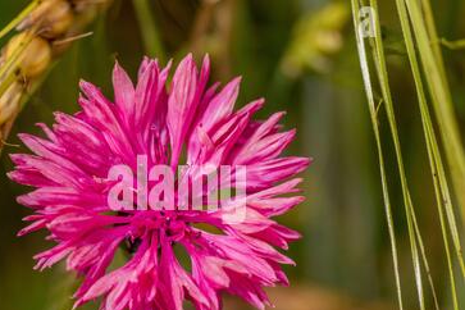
Q1. Can you estimate how far the dried seed husk at (30, 54) is from the pink cornflower flower head at (163, 227)? Answer in a sentence.
A1. The segment joining the pink cornflower flower head at (163, 227) and the dried seed husk at (30, 54) has a length of 31 millimetres.

